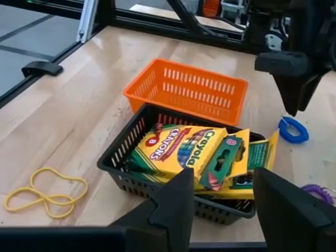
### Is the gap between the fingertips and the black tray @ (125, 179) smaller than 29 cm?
Yes

